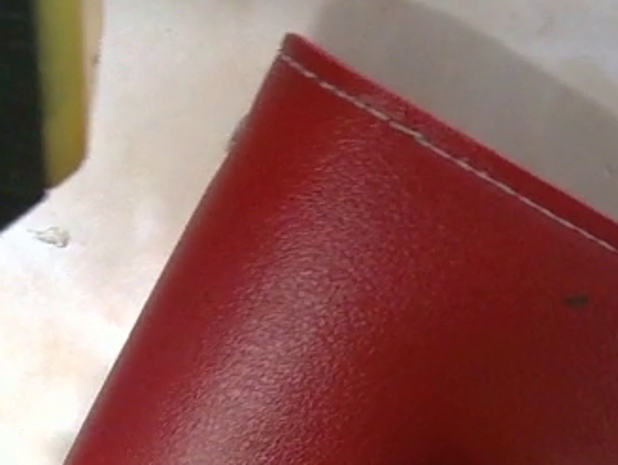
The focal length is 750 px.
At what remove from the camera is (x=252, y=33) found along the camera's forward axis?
0.12 m

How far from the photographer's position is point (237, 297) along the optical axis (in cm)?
9.6

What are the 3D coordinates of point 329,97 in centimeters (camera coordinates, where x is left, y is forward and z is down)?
(-0.3, 9.3, -1.6)

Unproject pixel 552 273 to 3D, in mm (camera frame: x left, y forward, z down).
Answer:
(-30, 88, 5)

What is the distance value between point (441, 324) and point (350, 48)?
46mm

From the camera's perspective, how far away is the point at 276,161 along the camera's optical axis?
95 mm

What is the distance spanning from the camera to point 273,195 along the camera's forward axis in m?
0.10

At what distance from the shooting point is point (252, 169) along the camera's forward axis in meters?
0.10

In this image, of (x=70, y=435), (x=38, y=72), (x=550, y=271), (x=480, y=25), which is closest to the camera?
(x=38, y=72)

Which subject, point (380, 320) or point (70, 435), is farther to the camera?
point (70, 435)

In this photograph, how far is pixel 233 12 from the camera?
117 mm

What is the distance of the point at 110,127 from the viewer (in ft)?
0.41

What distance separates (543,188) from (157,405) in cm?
5.8

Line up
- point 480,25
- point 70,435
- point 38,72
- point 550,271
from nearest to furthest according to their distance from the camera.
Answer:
1. point 38,72
2. point 550,271
3. point 480,25
4. point 70,435

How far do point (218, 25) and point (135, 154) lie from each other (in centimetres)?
2.4

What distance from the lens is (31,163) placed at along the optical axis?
6.1cm

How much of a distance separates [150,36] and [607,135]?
71mm

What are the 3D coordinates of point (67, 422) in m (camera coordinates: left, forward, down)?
(0.043, 0.135, 0.034)

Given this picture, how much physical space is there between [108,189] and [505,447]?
0.08 metres

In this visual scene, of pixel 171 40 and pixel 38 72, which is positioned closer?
pixel 38 72

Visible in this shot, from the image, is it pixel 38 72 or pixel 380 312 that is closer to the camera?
pixel 38 72

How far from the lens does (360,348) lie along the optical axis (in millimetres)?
93

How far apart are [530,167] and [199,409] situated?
0.06m
